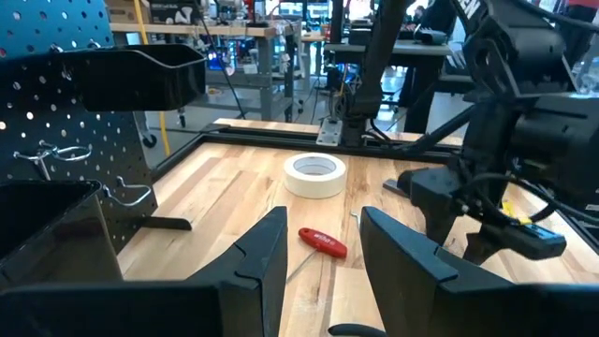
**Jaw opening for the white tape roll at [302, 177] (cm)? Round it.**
Looks like 11 cm.

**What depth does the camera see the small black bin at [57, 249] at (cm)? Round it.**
18 cm from the camera.

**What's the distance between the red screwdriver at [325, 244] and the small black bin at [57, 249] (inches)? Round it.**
Just about 12 in.

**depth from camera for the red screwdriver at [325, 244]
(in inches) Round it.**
It's about 16 in away.

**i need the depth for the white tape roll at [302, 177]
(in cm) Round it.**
54 cm, roughly.

